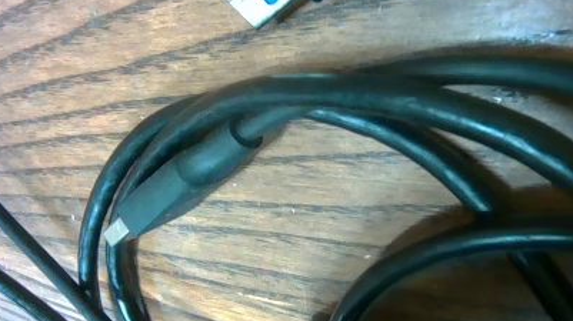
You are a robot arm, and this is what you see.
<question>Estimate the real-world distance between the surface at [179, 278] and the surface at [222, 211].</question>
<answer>~1.1in</answer>
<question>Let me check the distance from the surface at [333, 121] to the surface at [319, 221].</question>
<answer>~0.9in</answer>
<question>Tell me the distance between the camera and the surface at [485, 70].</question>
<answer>~2.3in</answer>
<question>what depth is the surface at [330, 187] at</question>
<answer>~3.3in</answer>
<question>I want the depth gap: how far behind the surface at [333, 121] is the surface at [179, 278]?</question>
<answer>~1.8in</answer>
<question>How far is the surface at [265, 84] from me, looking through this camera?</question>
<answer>~3.0in</answer>
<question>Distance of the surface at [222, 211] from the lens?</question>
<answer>~4.0in</answer>
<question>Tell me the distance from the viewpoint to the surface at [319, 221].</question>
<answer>~3.4in</answer>
